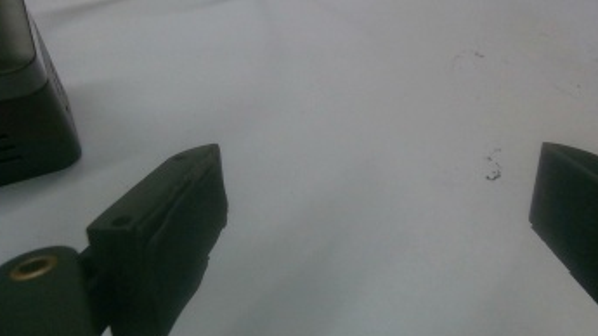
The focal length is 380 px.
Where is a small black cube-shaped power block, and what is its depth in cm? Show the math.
Position in the image: (26, 141)
Edge pixels: (26, 11), (26, 177)
Span in the image = 177 - 11 = 166 px
True span: about 6.9 cm
Depth = focal length * true span / span in the image = 380 * 6.9 / 166 = 15.8 cm
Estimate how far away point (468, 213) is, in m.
0.200
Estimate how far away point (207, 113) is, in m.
0.211
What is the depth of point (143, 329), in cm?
6.3
